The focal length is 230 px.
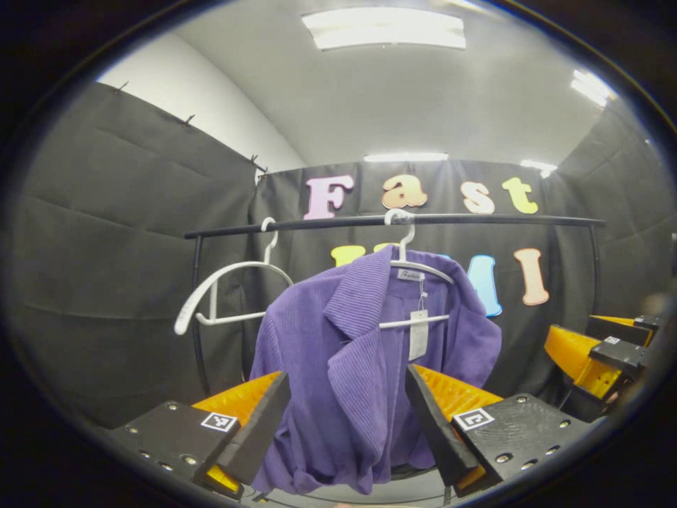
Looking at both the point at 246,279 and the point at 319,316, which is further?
the point at 246,279

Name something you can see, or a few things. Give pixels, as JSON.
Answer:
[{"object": "white hanger", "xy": [431, 270]}]

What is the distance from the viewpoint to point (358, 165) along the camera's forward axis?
1223 mm

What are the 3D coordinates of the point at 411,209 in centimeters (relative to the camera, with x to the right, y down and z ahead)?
(35.4, -24.8, 103.5)

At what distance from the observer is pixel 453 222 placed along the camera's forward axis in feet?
1.064

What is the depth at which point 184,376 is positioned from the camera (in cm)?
63.6

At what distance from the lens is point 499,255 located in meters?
0.826

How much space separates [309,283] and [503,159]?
305.8 centimetres

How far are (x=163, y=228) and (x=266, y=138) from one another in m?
1.690

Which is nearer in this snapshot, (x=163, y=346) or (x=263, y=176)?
(x=163, y=346)

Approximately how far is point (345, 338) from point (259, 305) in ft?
2.949

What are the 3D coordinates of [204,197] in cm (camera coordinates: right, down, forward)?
(-66.2, -31.7, 94.4)

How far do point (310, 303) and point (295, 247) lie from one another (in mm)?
901

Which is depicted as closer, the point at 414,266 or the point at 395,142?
the point at 414,266

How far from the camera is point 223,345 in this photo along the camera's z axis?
887 mm

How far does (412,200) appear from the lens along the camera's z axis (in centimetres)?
104.9

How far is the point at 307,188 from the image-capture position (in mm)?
1236

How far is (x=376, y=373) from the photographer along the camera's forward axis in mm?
221
